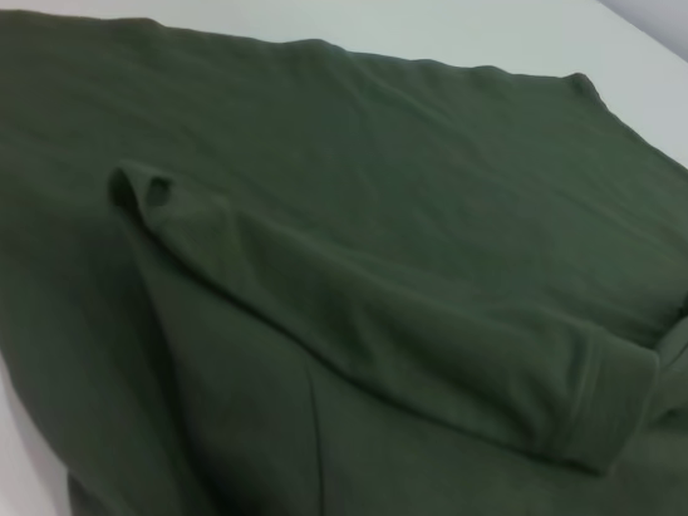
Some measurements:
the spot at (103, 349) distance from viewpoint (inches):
9.8
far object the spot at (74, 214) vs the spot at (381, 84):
spot at (381, 84)
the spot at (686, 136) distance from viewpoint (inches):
27.0
